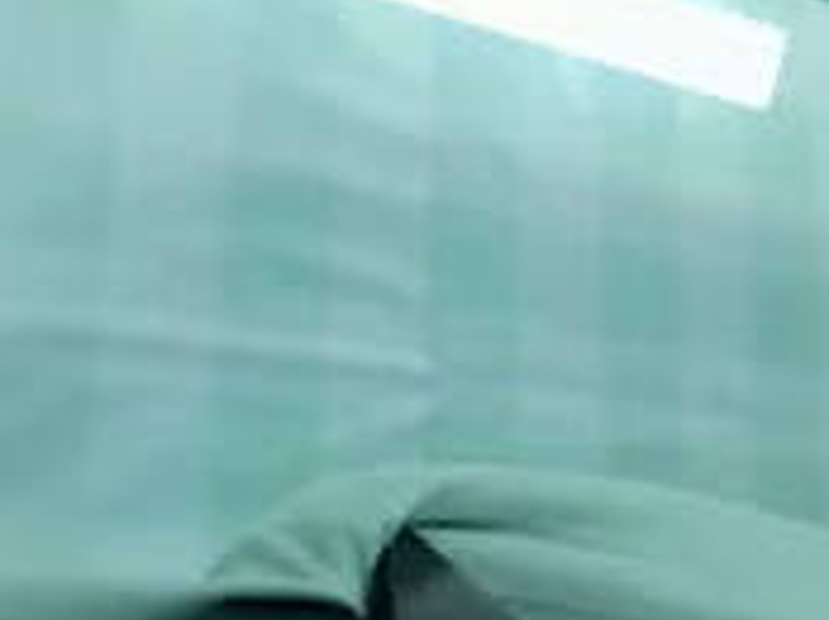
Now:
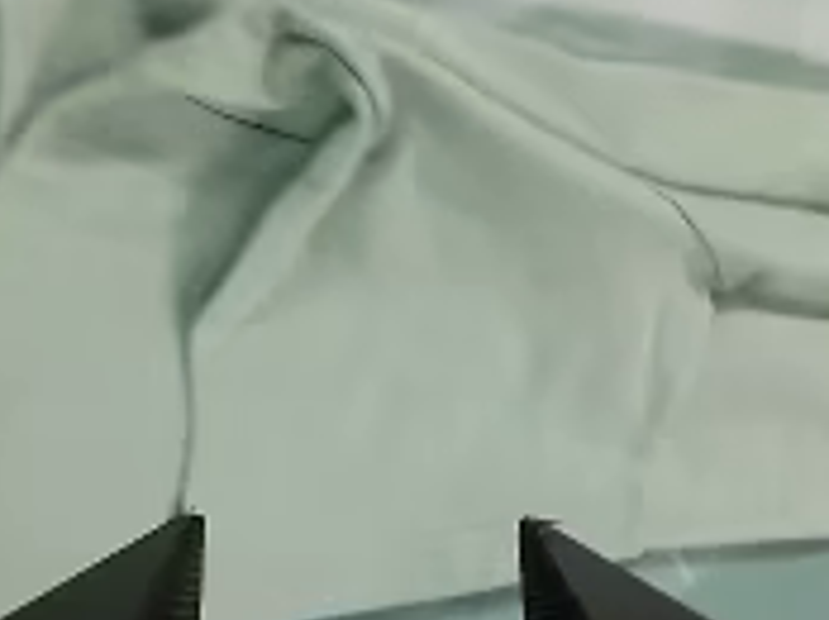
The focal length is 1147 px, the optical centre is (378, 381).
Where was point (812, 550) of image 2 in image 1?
out of view
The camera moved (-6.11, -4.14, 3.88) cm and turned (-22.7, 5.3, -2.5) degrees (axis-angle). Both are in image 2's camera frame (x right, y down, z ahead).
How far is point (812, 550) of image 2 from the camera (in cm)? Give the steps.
Match in image 1: out of view, so can't triangulate
Depth by eye ~ 47.1 cm
